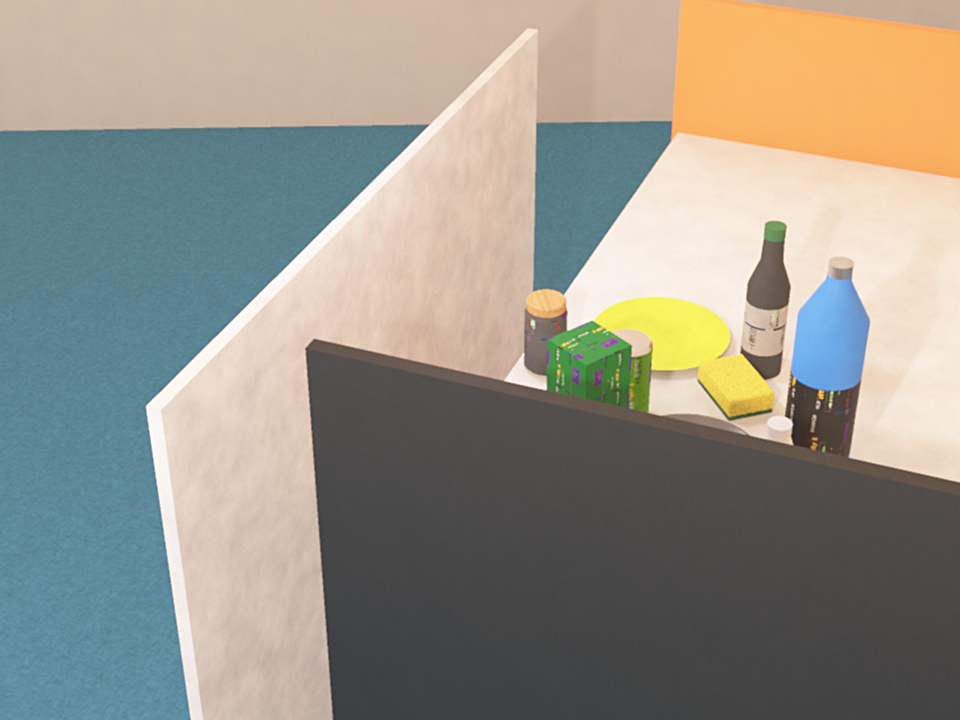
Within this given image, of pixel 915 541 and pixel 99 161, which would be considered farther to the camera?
pixel 99 161

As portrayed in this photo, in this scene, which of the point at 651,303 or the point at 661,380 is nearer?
the point at 661,380

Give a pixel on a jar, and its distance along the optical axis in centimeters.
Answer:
(542, 327), 221.8 centimeters

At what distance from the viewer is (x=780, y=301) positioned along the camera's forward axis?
2.190 metres

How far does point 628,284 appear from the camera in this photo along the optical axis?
2481 mm

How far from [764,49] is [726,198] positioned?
288mm

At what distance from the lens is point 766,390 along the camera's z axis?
2.176 meters

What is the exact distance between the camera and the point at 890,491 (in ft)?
4.776

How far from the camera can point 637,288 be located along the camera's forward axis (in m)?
2.471

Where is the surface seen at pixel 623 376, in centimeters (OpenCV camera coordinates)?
(17.3, 2.0, 192.6)

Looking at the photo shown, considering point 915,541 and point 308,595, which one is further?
point 308,595

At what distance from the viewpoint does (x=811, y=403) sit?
1.978 metres

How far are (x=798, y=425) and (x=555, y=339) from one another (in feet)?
1.112

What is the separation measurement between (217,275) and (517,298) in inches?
53.41

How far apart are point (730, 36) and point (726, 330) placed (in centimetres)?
70.6

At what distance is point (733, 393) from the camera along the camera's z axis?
2.170 m

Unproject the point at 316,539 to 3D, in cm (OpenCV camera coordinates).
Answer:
(-25.3, 27.8, 247.5)

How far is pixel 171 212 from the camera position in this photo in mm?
4590

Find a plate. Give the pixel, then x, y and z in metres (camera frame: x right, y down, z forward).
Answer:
(670, 329), at (0.282, -0.045, 2.363)
